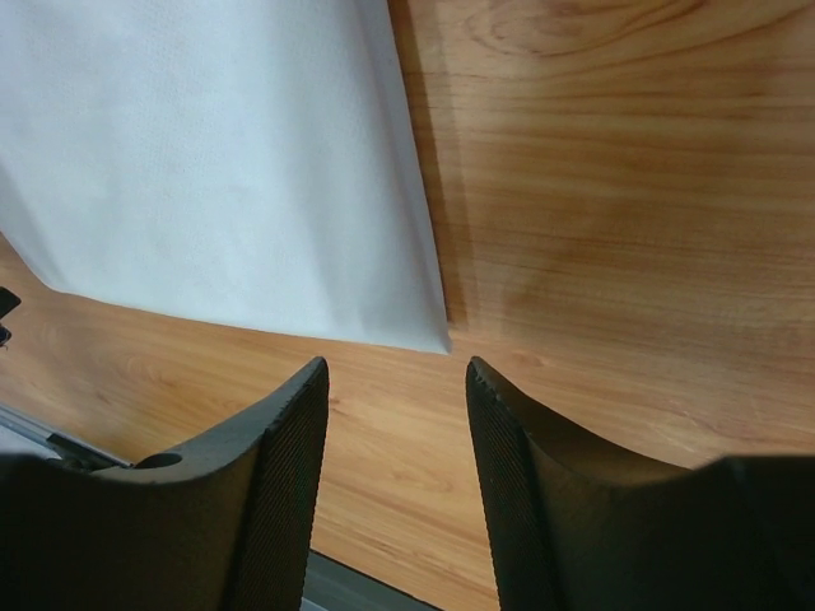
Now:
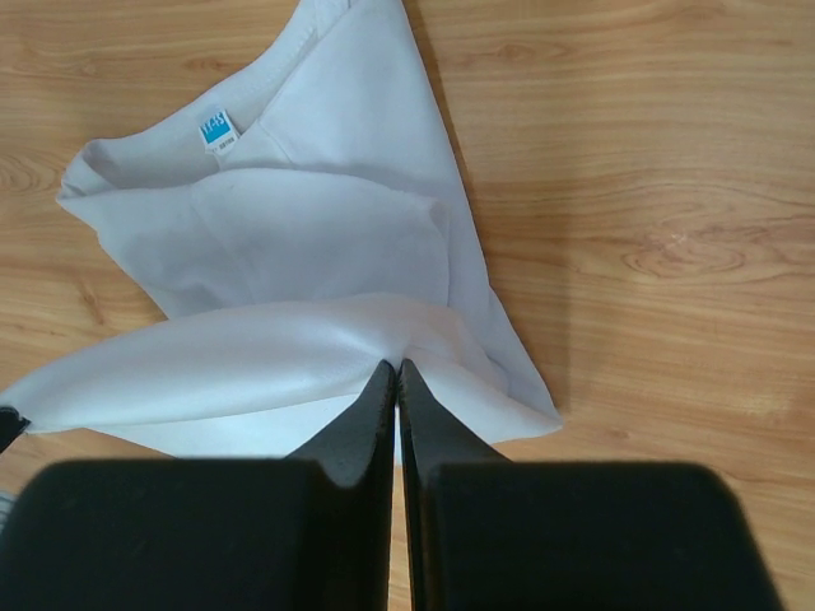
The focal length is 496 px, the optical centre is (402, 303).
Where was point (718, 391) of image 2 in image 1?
[679, 287]
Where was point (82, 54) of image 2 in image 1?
out of view
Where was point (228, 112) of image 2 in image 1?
out of view
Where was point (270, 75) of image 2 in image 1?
out of view
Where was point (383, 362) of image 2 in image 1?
moved
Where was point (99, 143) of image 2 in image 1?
out of view
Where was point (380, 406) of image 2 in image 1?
on the gripper
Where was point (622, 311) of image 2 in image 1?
[489, 142]
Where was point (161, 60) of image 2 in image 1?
out of view
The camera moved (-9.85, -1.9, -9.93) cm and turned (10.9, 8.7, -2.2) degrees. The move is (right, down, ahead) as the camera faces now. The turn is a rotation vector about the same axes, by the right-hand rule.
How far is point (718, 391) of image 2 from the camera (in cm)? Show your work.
Match in image 1: (679, 287)
Lens distortion: small
Without the rotation = (679, 287) rotated by (-10.9, -8.7, 2.2) degrees = (589, 389)
Disparity in x = 589 − 718 = -129 px
Pixels from centre = 589 − 402 = 187 px
Depth = (focal length × move right − pixels from centre × move ahead) ÷ disparity = (496 × (-9.85) − 187 × (-9.93)) ÷ (-129) = (-4885.6 − (-1856.91)) ÷ (-129) = -3028.69 ÷ (-129) = 23.5 cm
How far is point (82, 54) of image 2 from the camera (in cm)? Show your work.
Match in image 1: out of view, so can't triangulate
Estimated depth ≈ 26.9 cm
